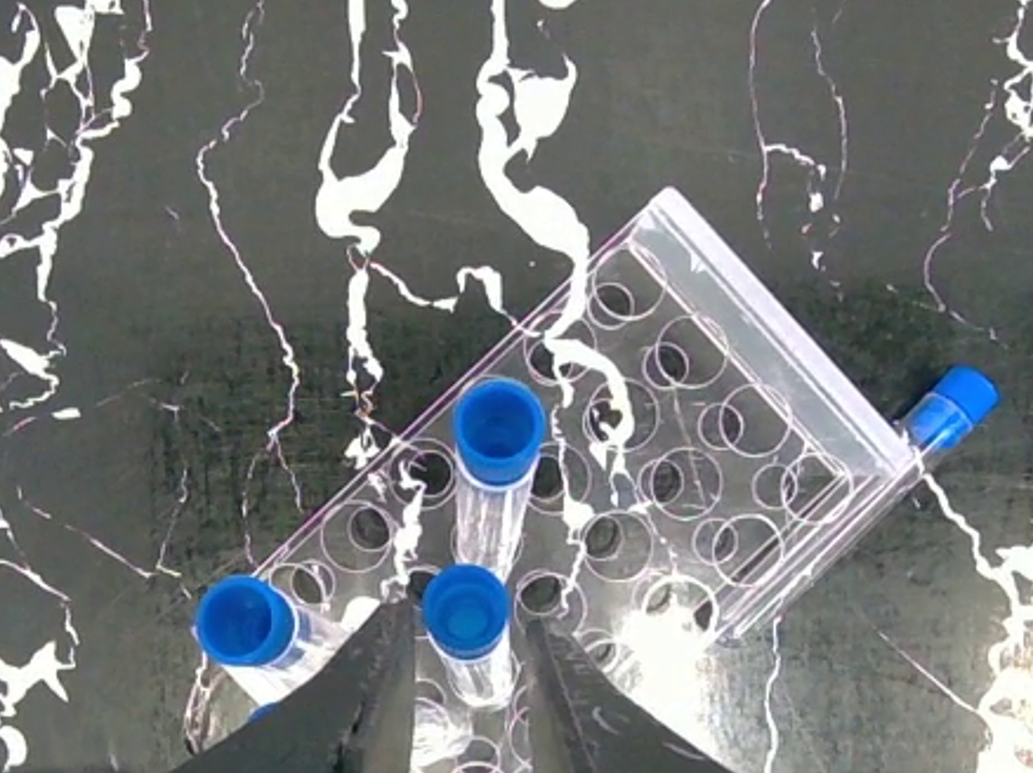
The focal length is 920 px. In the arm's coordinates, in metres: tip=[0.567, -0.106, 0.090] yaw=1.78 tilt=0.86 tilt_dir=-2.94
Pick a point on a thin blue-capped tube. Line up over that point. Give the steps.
Thin blue-capped tube: at (496, 415)
Where the gripper would land: (475, 636)
Gap right in the image: about 0.002 m
Gap up in the image: about 0.034 m
Image right, in the arm's axes = (cos(yaw), sin(yaw)) = (cos(1.78), sin(1.78)) = (-0.208, 0.978)
Image up, in the arm's axes = (-sin(yaw), cos(yaw)) = (-0.978, -0.208)
Move = gap right * image right + gap up * image up = 0.002 * (-0.208, 0.978) + 0.034 * (-0.978, -0.208) = (-0.034, -0.005) m
Goal = tip + move = (0.567, -0.106) + (-0.034, -0.005) = (0.533, -0.111) m
Distance to move = sqrt((-0.034)^2 + (-0.005)^2) = 0.034 m
Lined up already (within 0.02 m)? 0.034 >= 0.02, so no
